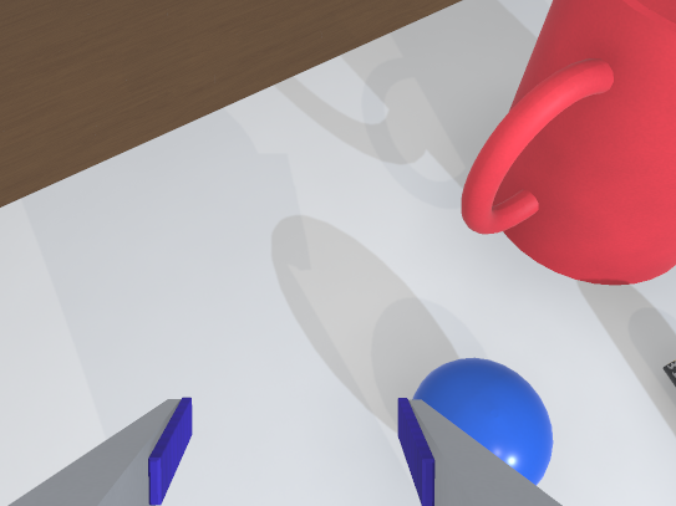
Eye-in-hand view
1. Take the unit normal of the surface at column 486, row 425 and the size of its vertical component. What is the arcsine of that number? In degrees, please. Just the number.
80
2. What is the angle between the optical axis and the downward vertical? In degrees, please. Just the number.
28
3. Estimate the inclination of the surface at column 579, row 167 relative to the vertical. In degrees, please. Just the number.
0
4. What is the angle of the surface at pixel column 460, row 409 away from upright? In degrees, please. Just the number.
66
